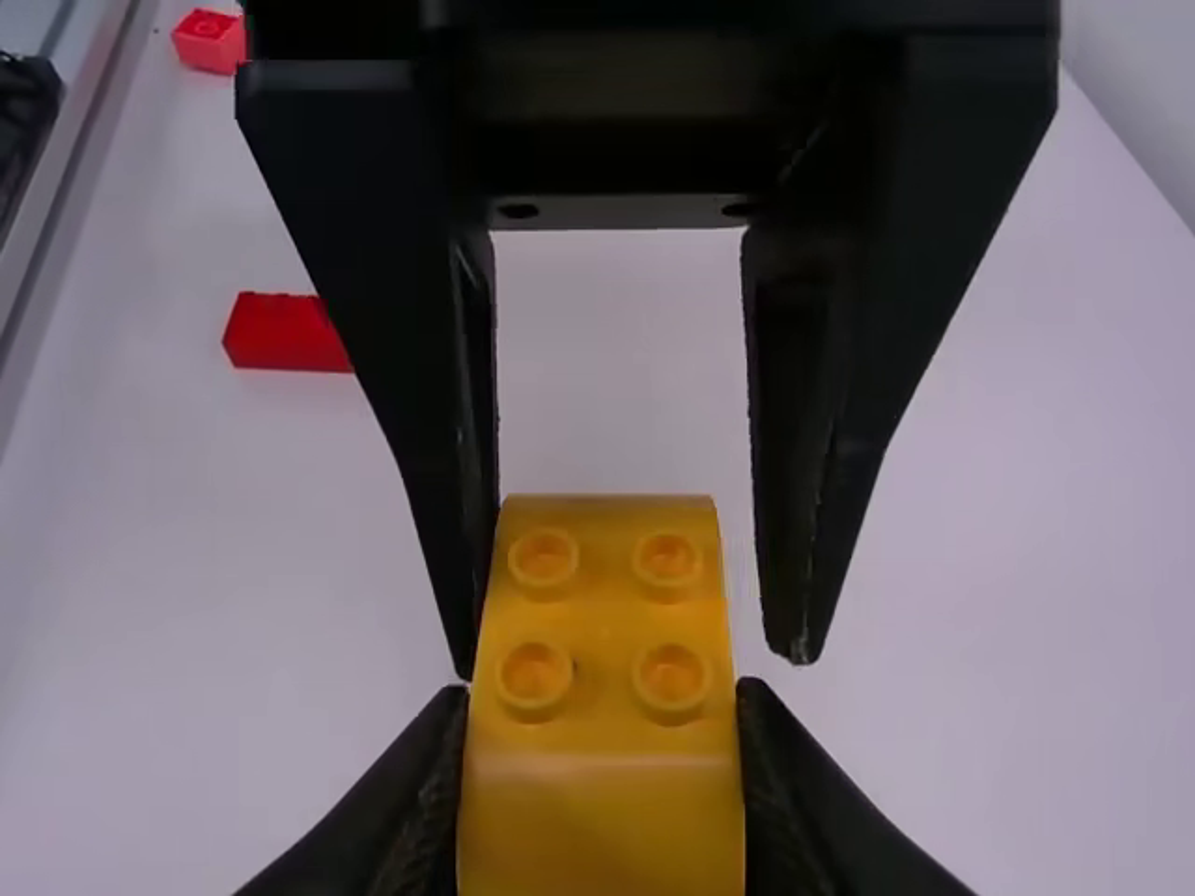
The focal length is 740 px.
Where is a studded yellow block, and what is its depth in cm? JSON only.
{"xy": [604, 792], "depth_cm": 7.8}
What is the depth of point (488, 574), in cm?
10.2
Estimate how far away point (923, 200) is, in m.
0.08
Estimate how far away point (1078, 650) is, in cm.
30.7
